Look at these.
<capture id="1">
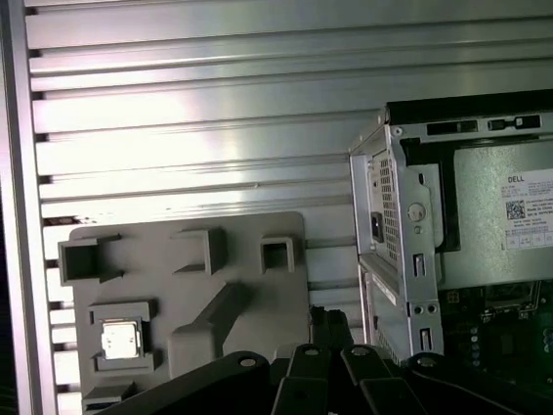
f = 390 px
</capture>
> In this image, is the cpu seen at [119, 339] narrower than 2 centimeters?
no
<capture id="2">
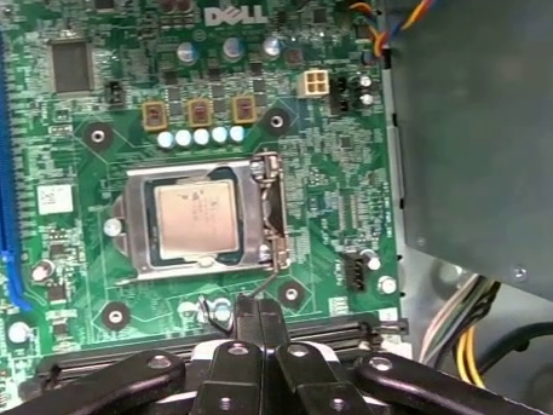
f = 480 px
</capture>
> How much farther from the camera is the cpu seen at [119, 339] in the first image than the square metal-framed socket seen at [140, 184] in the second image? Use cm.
14.9 centimeters
